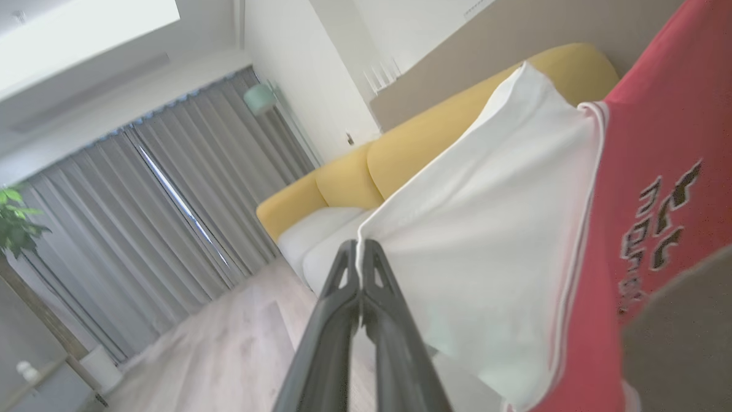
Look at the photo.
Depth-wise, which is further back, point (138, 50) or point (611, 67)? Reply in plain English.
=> I'd go with point (138, 50).
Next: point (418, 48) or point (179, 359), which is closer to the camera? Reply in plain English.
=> Point (418, 48) sits closer.
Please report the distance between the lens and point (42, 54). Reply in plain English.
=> It's roughly 2.09 meters from the lens.
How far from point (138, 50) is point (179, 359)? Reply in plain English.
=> I get 2.61 meters.
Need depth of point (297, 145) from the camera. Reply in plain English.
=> That's 3.67 meters.
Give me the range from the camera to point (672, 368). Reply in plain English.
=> About 0.28 meters from the camera.
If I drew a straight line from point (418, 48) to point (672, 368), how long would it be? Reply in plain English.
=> ~1.77 meters
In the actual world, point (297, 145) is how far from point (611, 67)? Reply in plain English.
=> About 3.27 meters.
